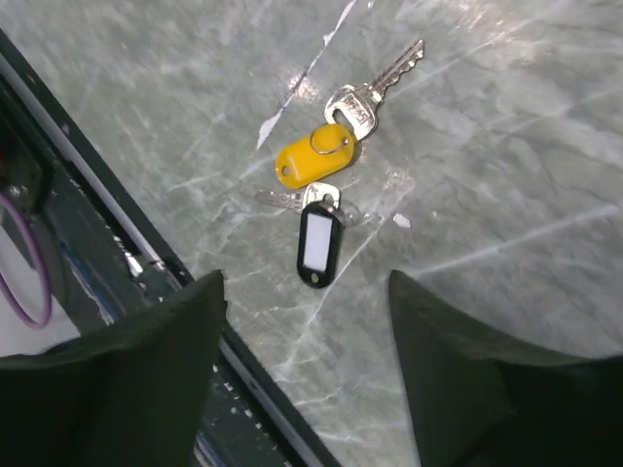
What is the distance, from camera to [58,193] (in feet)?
1.048

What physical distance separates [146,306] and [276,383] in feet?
0.401

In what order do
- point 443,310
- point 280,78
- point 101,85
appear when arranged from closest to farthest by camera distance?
point 443,310, point 280,78, point 101,85

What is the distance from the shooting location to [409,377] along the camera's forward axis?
114 mm

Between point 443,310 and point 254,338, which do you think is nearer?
point 443,310

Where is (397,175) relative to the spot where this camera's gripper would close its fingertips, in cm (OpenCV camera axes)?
(4.2, -4.4, 2.7)

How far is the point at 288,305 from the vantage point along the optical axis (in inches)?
8.80

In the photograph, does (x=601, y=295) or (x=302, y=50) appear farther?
(x=302, y=50)

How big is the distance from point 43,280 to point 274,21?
0.296 meters

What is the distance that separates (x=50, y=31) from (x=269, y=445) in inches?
13.41

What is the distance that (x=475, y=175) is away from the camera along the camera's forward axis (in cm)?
16.0

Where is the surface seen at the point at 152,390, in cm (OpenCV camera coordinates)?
(-3.7, 3.5, 8.5)

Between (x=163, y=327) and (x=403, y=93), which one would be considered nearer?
(x=163, y=327)

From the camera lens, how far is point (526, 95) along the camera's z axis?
145mm

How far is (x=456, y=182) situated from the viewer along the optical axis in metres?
0.164

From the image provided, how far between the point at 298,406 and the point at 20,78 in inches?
13.68

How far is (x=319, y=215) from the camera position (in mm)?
196

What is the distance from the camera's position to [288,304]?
0.732 ft

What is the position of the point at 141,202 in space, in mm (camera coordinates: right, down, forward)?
(-126, -20, 271)

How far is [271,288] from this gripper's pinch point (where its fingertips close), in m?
0.083

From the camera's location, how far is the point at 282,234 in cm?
21.5

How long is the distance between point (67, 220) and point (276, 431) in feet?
0.797

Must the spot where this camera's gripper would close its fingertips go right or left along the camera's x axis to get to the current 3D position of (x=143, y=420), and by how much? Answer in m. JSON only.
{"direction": "left", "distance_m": 0.032}

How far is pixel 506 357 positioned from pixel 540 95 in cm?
11.7

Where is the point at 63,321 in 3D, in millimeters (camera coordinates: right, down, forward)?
(-240, 85, 357)

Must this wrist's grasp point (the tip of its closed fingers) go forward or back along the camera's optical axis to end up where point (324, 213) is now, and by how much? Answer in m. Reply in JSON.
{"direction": "forward", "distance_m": 0.046}

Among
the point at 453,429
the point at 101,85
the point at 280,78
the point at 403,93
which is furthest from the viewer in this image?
the point at 101,85
